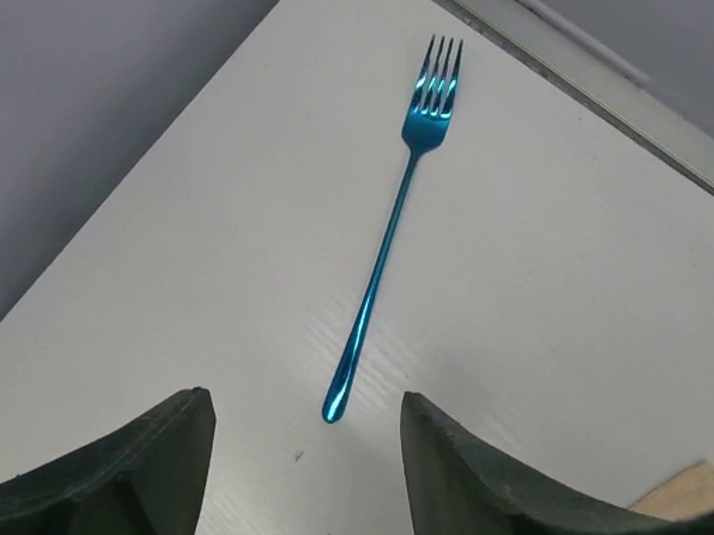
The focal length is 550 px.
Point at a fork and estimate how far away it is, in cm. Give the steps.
Position in the image: (428, 116)
Opposite edges: (337, 419), (451, 39)
Span in pixels = √((451 - 337)² + (419 - 39)²) = 397 px
Actual span ≈ 22.4 cm
Distance from the camera = focal length · actual span / span in pixels = 550 · 22.4 / 397 = 31.0 cm
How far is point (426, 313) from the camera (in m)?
0.300
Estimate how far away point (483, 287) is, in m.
0.296
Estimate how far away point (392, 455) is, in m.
0.295
